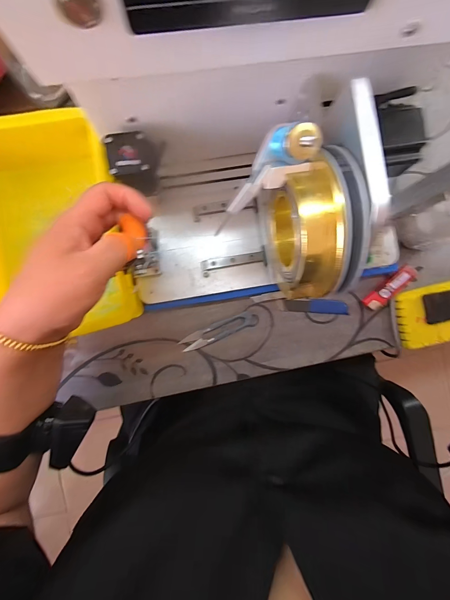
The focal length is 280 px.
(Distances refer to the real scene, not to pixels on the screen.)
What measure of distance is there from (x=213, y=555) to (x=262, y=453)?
74 millimetres

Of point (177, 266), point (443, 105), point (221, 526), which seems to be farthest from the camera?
point (443, 105)

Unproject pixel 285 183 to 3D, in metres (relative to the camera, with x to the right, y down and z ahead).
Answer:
(0.046, -0.089, 0.213)

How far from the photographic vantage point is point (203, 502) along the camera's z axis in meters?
0.208

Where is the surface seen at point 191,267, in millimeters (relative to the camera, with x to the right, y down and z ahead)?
(-44, -42, 365)

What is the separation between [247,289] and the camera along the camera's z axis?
378 millimetres

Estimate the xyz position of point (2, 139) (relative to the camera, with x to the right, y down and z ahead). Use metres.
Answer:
(-0.294, -0.213, 0.368)

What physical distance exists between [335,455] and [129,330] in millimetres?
280

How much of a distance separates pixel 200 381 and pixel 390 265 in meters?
0.307

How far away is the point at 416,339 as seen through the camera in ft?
1.271

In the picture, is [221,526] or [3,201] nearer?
[221,526]

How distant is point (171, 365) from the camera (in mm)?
383

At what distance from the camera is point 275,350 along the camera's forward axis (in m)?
0.390

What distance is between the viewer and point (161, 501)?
21.3 cm

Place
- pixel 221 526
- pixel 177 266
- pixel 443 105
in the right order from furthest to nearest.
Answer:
pixel 443 105
pixel 177 266
pixel 221 526

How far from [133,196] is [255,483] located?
24.6 centimetres

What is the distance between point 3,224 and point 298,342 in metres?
0.427

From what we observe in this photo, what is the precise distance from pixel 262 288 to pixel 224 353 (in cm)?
10.4

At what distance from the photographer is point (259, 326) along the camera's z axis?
0.388m

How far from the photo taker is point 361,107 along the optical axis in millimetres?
182

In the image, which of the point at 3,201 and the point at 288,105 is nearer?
the point at 288,105

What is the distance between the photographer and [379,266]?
366 mm

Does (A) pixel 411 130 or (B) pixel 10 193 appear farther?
(B) pixel 10 193
